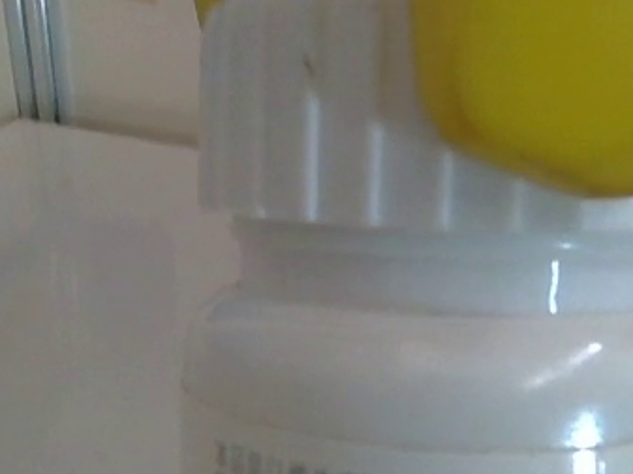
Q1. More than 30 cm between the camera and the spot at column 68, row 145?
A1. Yes.

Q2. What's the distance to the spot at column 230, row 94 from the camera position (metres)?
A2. 0.056 m.

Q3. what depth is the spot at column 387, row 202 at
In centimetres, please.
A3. 4.8 cm.

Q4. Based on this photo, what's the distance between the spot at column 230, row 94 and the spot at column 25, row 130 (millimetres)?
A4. 691 mm.

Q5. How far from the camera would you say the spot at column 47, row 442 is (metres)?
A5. 0.333 m.

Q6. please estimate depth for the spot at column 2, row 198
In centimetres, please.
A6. 56.3 cm.

